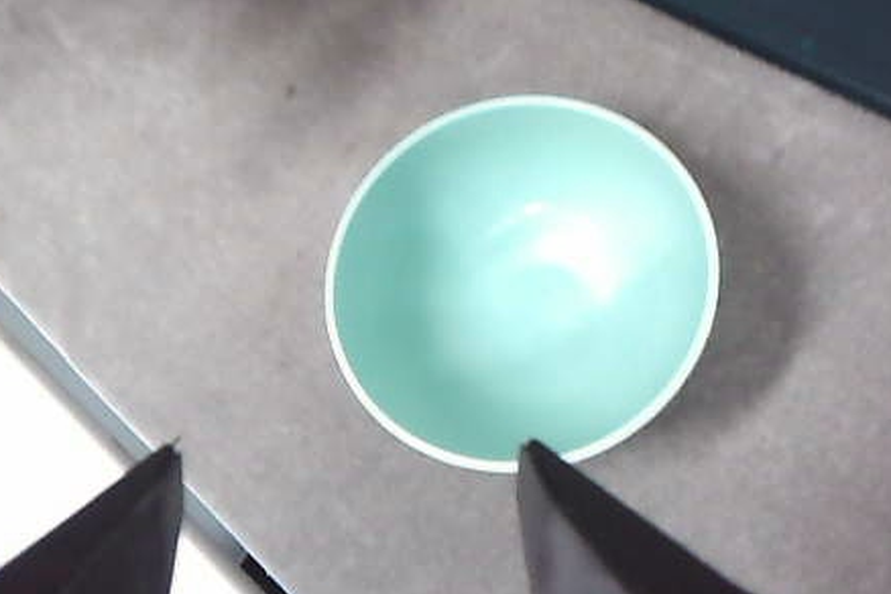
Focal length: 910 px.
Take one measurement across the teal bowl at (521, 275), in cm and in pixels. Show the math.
Actual span ~ 12.2 cm
Edge pixels: (326, 283), (717, 283)
Apparent span = 717 - 326 = 391 px
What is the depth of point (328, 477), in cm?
33.9
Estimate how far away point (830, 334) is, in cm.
29.2
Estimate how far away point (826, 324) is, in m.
0.29
